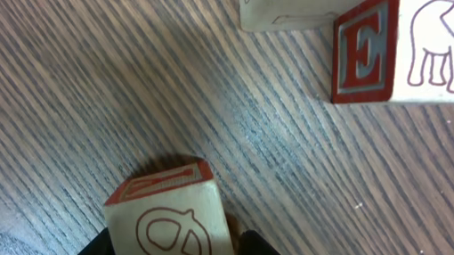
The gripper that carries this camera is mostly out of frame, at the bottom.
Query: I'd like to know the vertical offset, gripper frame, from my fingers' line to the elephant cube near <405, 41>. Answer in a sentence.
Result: Moving 0.064 metres up aligns it.
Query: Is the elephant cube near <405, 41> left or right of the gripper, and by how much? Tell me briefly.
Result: Best guess: 0.053 metres right.
